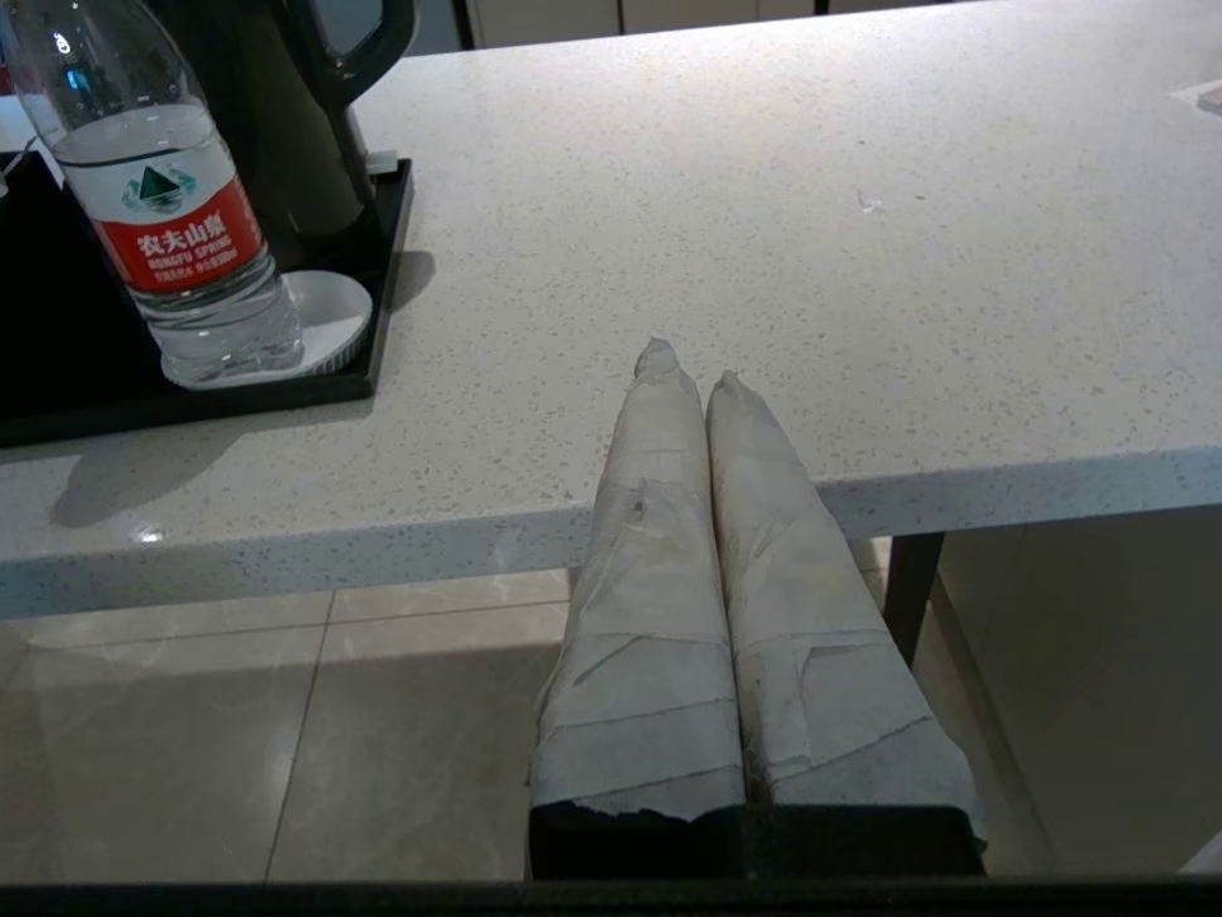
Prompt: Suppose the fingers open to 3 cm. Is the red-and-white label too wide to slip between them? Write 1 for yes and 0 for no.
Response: 1

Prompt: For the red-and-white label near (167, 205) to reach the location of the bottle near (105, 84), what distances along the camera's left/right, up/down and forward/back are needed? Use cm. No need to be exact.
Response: left by 1 / up by 4 / back by 3

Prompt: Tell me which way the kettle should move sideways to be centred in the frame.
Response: right

